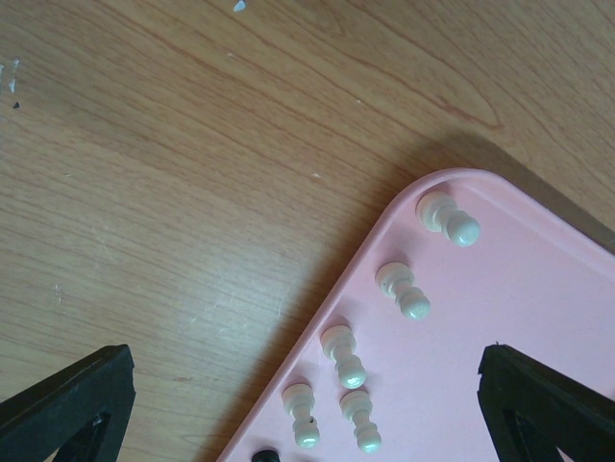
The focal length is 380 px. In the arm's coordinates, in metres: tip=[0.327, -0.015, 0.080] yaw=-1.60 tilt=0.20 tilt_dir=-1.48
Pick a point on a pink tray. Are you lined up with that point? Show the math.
Pink tray: pixel (532, 288)
Where the gripper would land: (274, 251)
Error right in the image ≈ 0.129 m
Error up in the image ≈ -0.030 m
Image right, in the arm's axes = (cos(yaw), sin(yaw)) = (cos(-1.60), sin(-1.60)) = (-0.029, -1.000)
Image up, in the arm's axes = (-sin(yaw), cos(yaw)) = (1.000, -0.029)
Move = error right × image right + error up × image up = 0.129 × (-0.029, -1.000) + (-0.030) × (1.000, -0.029) = (-0.034, -0.128) m
New position = tip + move = (0.327, -0.015) + (-0.034, -0.128) = (0.293, -0.143) m
Distance to move = √((-0.034)² + (-0.128)²) = 0.132 m
Lined up (within 0.02 m)? 0.132 ≥ 0.02, so no
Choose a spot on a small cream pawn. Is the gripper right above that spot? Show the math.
Small cream pawn: pixel (338, 342)
Where the gripper would land: (274, 251)
Error right in the image ≈ 0.026 m
Error up in the image ≈ -0.041 m
Image right, in the arm's axes = (cos(yaw), sin(yaw)) = (cos(-1.60), sin(-1.60)) = (-0.029, -1.000)
Image up, in the arm's axes = (-sin(yaw), cos(yaw)) = (1.000, -0.029)
Move = error right × image right + error up × image up = 0.026 × (-0.029, -1.000) + (-0.041) × (1.000, -0.029) = (-0.042, -0.025) m
New position = tip + move = (0.327, -0.015) + (-0.042, -0.025) = (0.285, -0.040) m
Distance to move = √((-0.042)² + (-0.025)²) = 0.049 m
Lined up (within 0.02 m)? 0.049 ≥ 0.02, so no
